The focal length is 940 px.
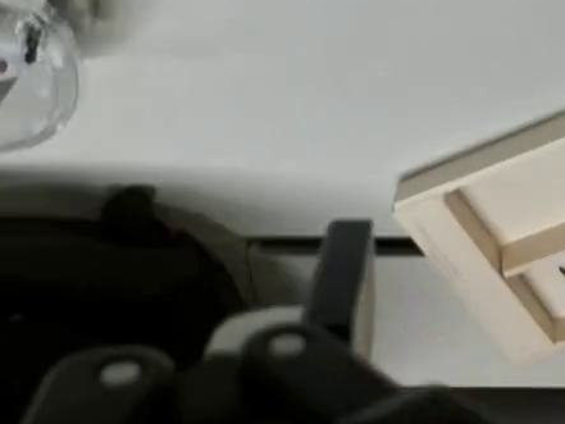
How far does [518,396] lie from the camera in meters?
0.775

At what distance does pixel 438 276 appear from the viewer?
0.687m

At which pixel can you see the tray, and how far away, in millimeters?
(546, 192), 612 millimeters

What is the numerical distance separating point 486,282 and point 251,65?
221 millimetres

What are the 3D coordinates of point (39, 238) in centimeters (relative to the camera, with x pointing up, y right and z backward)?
(-1.7, -15.7, -66.3)

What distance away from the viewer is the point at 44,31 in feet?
1.702

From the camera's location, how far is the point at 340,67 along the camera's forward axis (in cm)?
56.9

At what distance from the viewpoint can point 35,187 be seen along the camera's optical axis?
0.673 m

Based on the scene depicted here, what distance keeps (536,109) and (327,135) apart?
135 mm

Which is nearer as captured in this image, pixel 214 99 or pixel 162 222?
pixel 214 99

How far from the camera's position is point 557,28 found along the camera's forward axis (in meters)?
0.528

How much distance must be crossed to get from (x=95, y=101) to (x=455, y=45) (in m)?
0.228

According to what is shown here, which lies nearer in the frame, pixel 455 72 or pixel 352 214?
pixel 455 72

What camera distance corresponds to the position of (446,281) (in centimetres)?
69.0

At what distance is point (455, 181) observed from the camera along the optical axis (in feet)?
1.928

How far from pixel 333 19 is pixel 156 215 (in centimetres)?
20.7

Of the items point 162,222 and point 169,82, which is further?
point 162,222

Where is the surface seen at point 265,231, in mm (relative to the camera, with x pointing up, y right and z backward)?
(-13, -10, -676)
